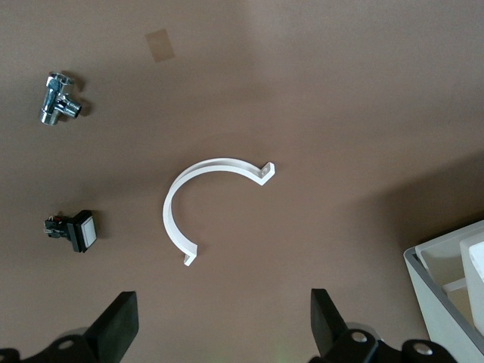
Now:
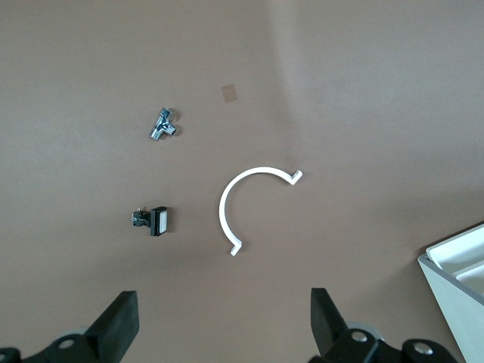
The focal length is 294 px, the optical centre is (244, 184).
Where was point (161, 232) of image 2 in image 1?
[88, 246]
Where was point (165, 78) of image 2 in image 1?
[43, 15]
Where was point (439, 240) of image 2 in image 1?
[433, 234]
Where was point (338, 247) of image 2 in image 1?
[315, 247]
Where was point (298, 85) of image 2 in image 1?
[272, 33]
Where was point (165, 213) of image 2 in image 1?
[89, 222]
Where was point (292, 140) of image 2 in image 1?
[261, 119]
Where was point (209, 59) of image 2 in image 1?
out of view
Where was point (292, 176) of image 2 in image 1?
[261, 170]
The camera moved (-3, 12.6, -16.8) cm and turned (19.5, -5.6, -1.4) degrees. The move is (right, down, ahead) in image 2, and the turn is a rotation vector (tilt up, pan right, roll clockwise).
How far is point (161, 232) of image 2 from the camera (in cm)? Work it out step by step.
Same point in image 1: (88, 246)
Lens distortion: small
With the camera's turn undone = (88, 246) rotated by (-19.5, 5.6, 1.4) degrees = (102, 353)
Disparity in y = 353 - 232 = 121 px
Pixels from centre = 353 - 184 = 169 px
Depth = (focal length * move down - pixels from centre * move ahead) / disparity = (294 * 12.6 - 169 * (-16.8)) / 121 = (3704.4 - (-2839.2)) / 121 = 6543.6 / 121 = 54.1 cm
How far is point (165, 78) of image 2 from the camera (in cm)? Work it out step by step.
Same point in image 1: (43, 15)
Lens distortion: small
With the camera's turn undone = (43, 15) rotated by (-19.5, 5.6, 1.4) degrees = (105, 132)
Disparity in x = 105 - 165 = -60 px
Pixels from centre = 105 - 244 = -139 px
Depth = (focal length * move right - pixels from centre * move ahead) / disparity = (294 * (-3) - (-139) * (-16.8)) / (-60) = (-882 - 2335.2) / (-60) = -3217.2 / (-60) = 53.6 cm
